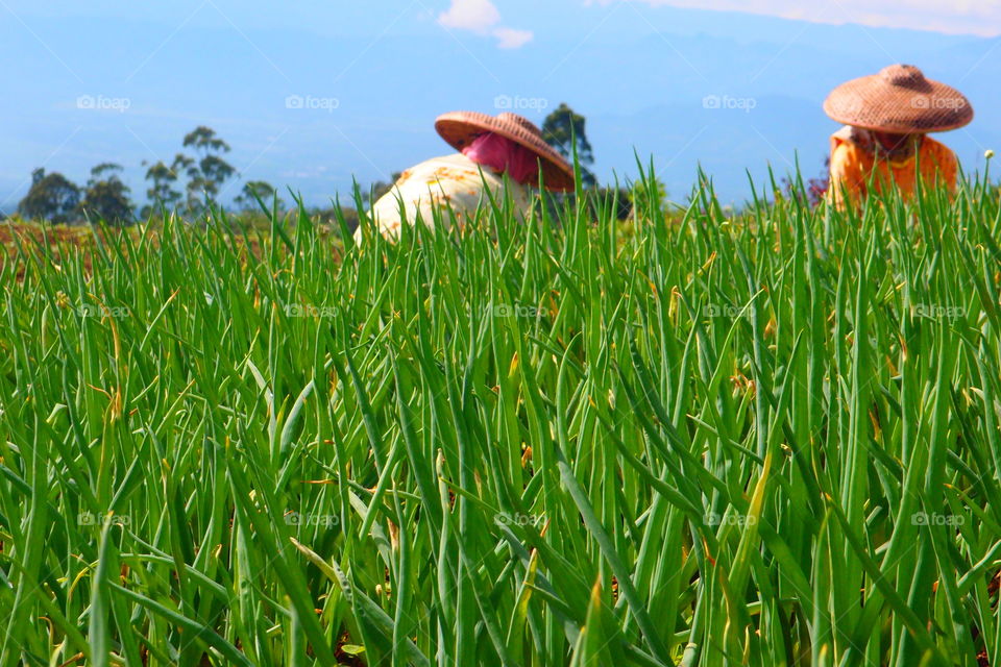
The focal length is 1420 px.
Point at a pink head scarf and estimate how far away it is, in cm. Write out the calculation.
Pixel: (504, 156)
Edge pixels: (469, 144), (538, 171)
Size in pixels = sqrt((538 - 469)^2 + (171 - 144)^2) = 74 px
Physical size: about 22.3 cm
Depth = focal length * physical size / size in pixels = 1420 * 22.3 / 74 = 427.9 cm
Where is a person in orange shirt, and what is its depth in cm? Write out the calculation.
Pixel: (892, 133)
Edge pixels: (827, 192), (952, 88)
Size in pixels = sqrt((952 - 827)^2 + (192 - 88)^2) = 163 px
Physical size: about 50.1 cm
Depth = focal length * physical size / size in pixels = 1420 * 50.1 / 163 = 436.5 cm
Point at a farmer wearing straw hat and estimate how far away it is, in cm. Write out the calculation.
Pixel: (471, 172)
Edge pixels: (355, 232), (544, 143)
Size in pixels = sqrt((544 - 355)^2 + (232 - 143)^2) = 209 px
Physical size: about 62.6 cm
Depth = focal length * physical size / size in pixels = 1420 * 62.6 / 209 = 425.3 cm
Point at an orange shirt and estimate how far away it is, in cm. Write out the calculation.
Pixel: (884, 168)
Edge pixels: (831, 168), (957, 166)
Size in pixels = sqrt((957 - 831)^2 + (168 - 166)^2) = 126 px
Physical size: about 39.1 cm
Depth = focal length * physical size / size in pixels = 1420 * 39.1 / 126 = 440.7 cm
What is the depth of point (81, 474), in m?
2.097
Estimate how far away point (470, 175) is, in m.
4.233
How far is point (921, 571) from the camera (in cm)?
193.5
